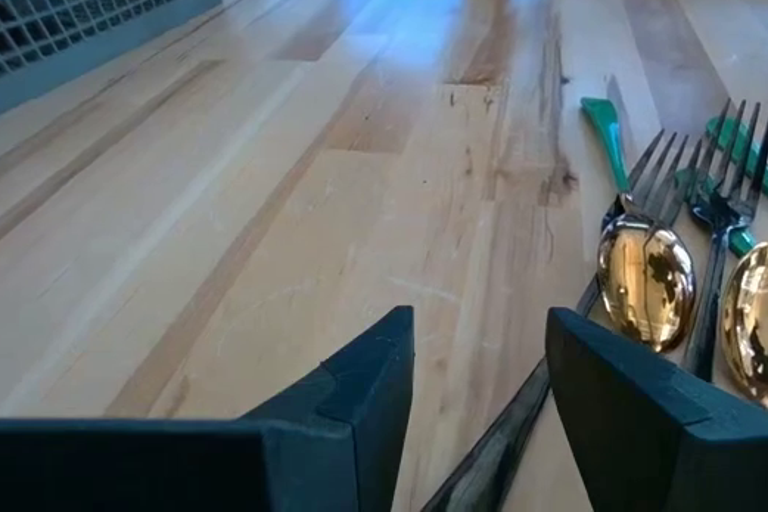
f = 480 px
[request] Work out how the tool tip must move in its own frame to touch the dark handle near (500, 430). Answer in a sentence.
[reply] In gripper coordinates, the offset from the fingertips to the dark handle near (500, 430) is 11mm right, 41mm down and 16mm forward.
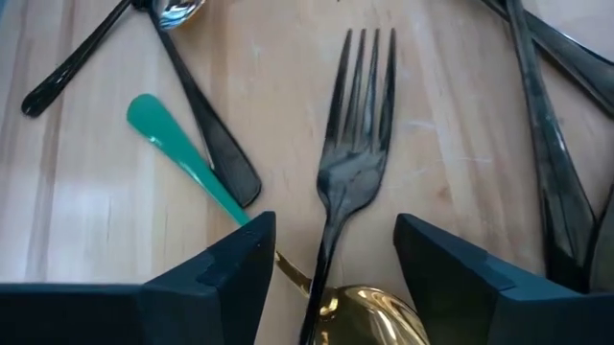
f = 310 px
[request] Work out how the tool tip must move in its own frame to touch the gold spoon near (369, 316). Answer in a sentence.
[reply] In gripper coordinates, the offset from the fingertips to the gold spoon near (369, 316) is 10mm right, 24mm down and 16mm back.
